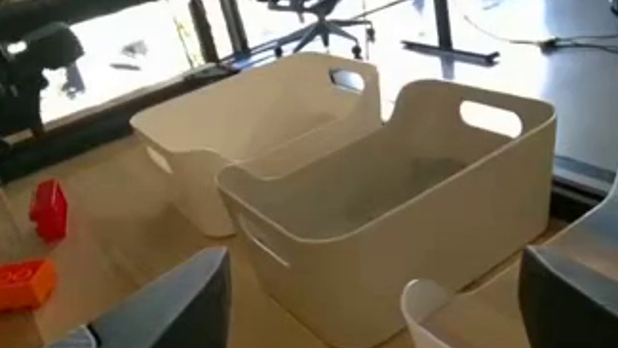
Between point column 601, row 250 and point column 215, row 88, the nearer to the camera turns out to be point column 601, row 250.
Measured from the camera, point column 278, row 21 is 376.8 cm away.
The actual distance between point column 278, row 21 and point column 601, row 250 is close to 359.1 cm.
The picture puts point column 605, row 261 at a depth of 33.3 cm.
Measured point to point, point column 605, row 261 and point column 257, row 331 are 20.6 cm apart.
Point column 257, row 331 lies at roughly 38.1 cm from the camera.
